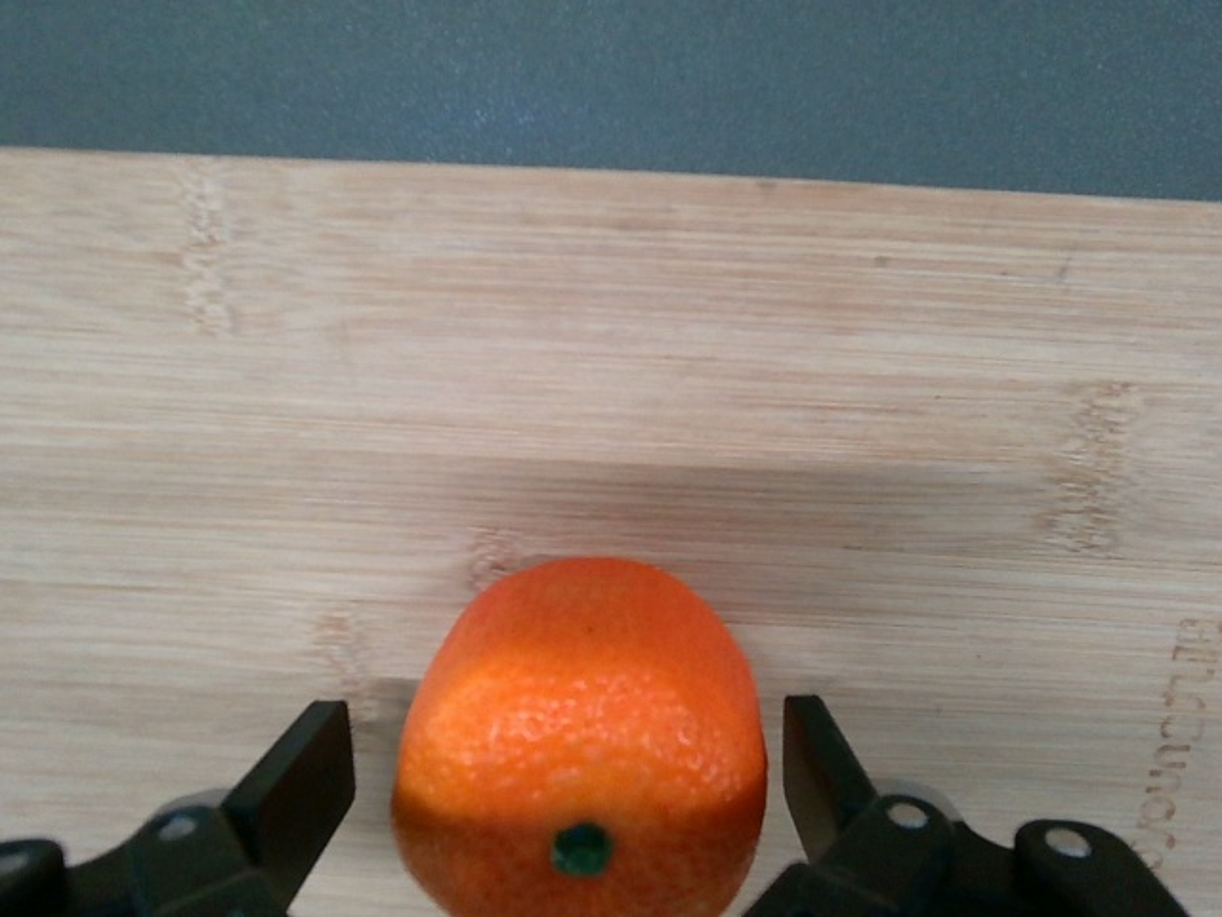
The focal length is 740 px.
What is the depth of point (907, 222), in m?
0.14
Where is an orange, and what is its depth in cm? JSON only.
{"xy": [583, 774], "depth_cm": 11.1}
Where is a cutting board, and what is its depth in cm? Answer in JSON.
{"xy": [316, 396], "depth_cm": 15.3}
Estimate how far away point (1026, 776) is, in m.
0.17
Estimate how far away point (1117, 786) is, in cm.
16.7
